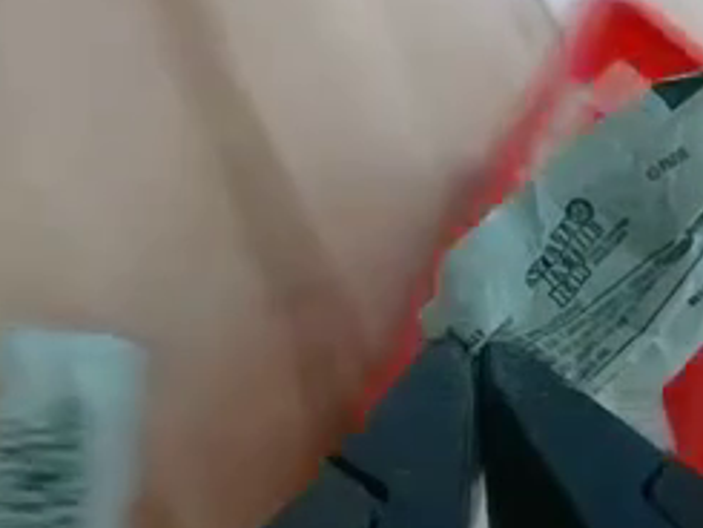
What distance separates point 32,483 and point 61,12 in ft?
0.326

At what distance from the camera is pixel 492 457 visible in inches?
3.67

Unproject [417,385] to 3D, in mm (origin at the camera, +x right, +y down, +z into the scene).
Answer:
(7, 12, 92)

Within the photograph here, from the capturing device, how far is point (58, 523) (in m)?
0.168

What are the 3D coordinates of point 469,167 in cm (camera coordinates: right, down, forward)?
(3.0, -2.4, 23.5)

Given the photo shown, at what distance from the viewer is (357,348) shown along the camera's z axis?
0.677 ft

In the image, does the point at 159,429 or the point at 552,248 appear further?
the point at 159,429

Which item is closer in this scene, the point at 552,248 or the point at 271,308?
the point at 552,248

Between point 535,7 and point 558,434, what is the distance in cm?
20.6

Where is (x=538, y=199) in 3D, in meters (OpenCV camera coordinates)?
(0.025, -0.009, 0.124)

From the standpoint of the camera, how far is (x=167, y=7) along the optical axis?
0.214 metres

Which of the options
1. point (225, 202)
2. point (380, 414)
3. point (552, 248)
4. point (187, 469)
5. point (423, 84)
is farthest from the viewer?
point (423, 84)

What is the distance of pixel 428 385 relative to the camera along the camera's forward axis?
9.2 centimetres

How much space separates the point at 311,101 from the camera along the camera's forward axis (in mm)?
222

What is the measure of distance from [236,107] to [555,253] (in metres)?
0.111

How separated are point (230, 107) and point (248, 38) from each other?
0.064ft

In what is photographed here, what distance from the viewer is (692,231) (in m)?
0.122

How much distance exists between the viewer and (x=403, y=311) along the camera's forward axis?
0.704ft

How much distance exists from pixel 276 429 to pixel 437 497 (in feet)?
0.416

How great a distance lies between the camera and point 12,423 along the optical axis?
170 mm

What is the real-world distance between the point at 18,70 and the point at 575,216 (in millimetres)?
127

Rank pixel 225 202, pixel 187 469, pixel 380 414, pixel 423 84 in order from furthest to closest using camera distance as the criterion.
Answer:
1. pixel 423 84
2. pixel 225 202
3. pixel 187 469
4. pixel 380 414

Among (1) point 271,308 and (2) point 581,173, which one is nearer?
(2) point 581,173
